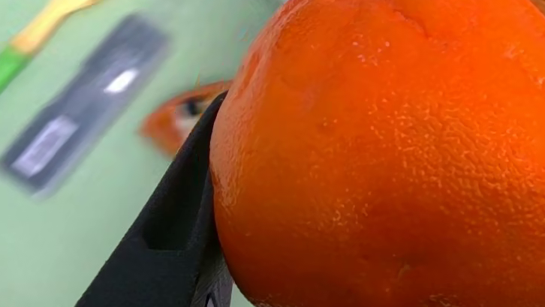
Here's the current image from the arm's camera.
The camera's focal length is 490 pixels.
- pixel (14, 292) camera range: 31.0 centimetres
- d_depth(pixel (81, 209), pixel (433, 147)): 25.6 centimetres
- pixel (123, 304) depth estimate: 7.4 centimetres
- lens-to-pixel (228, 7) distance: 34.4 centimetres
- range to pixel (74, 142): 32.5 centimetres
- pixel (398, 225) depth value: 6.5 centimetres
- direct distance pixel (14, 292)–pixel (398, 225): 30.2 centimetres
